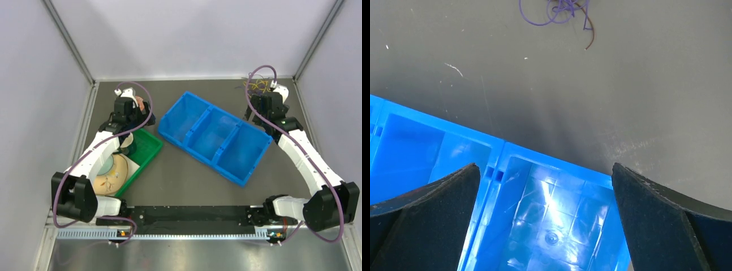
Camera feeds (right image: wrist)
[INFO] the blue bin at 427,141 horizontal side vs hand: left
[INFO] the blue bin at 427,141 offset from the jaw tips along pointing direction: 12.1cm
